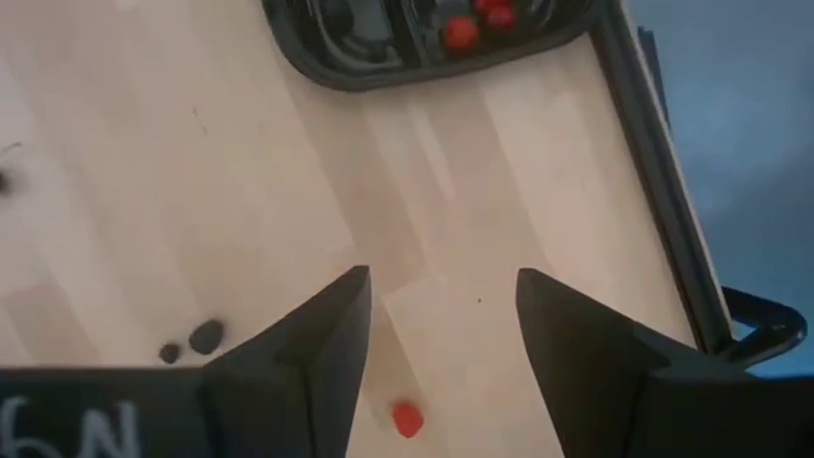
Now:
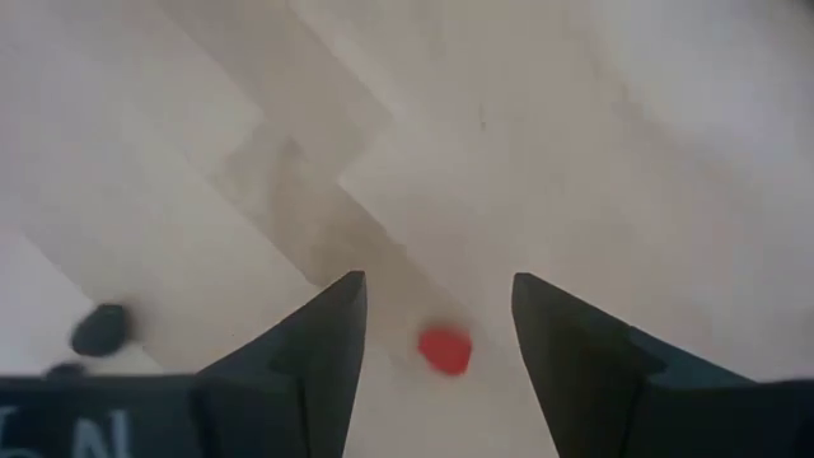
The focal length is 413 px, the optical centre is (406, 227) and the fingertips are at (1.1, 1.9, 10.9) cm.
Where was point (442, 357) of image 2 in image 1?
[404, 423]
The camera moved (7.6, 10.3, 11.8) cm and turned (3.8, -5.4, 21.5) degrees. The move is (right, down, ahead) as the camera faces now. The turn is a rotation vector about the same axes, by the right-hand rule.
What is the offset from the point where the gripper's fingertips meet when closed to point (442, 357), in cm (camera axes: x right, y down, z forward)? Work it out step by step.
Match in image 1: (404, 423)
Lens distortion: small
Corrected for the turn = (404, 423) rotated by (-3.8, 5.4, -21.5) degrees = (524, 439)
Shift in x = 524 - 442 = 82 px
Pixels from centre = 524 - 406 = 118 px
Depth = (focal length × move right - pixels from centre × move ahead) / shift = (413 × 7.6 - 118 × 11.8) / 82 = (3138.8 - 1392.4) / 82 = 1746.4 / 82 = 21.3 cm
Right of the camera = (x - centre x) × depth / focal length = (442 - 406) × 21.3 / 413 = 1.9 cm
Down from the camera = (y - centre y) × depth / focal length = (357 - 227) × 21.3 / 413 = 6.7 cm
From the fingertips = (right, down, depth) - fingertips = (1.9, 6.7, 21.3) - (1.1, 1.9, 10.9) = (0.8, 4.8, 10.4) cm
Would closing now pinch that exact spot? no
